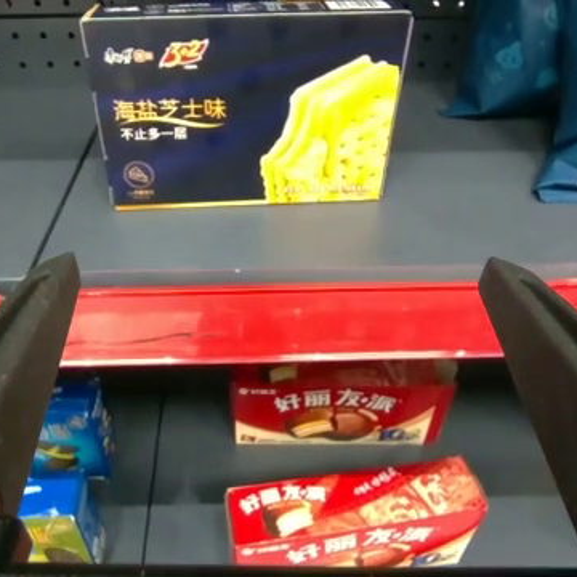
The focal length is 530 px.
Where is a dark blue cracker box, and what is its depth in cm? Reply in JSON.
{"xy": [246, 88], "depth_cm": 28.2}
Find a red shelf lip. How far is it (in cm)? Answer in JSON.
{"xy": [318, 321], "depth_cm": 27.9}
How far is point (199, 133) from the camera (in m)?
0.30
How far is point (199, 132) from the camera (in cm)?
29.6
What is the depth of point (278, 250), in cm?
28.8
